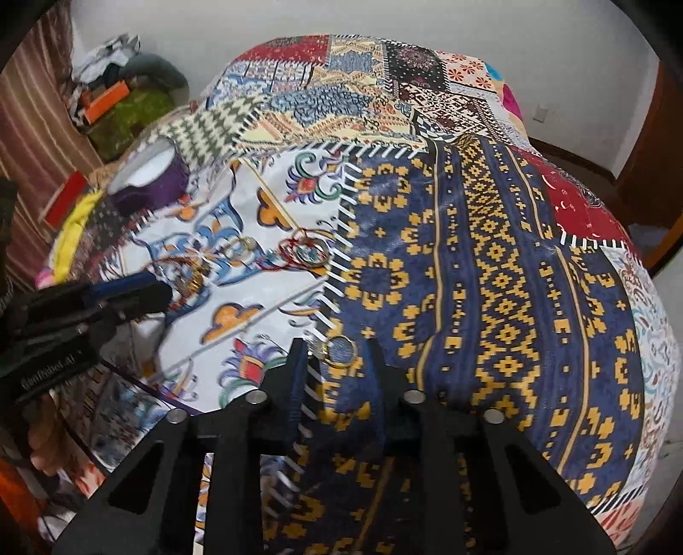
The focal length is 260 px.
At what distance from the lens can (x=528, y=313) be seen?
89 millimetres

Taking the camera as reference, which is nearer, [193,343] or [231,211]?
[193,343]

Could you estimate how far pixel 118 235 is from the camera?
203mm

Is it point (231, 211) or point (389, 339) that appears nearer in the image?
point (389, 339)

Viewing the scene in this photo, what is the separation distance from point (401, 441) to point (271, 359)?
9.0 centimetres

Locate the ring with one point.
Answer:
(339, 350)

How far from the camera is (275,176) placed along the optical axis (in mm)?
186

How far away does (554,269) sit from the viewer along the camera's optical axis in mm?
95

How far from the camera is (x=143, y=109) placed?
3.149 feet

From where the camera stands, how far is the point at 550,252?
0.104 meters

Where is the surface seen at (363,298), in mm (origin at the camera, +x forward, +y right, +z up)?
(154, 18, -9)

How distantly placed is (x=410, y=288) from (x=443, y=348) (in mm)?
53

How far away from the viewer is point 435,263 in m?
0.145

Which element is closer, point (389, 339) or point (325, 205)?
point (389, 339)

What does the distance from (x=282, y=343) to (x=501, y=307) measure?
11.3 cm

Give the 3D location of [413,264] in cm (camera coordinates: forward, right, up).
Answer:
(15.7, 4.9, 1.1)

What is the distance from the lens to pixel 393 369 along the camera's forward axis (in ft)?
0.306

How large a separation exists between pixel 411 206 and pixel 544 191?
0.100m
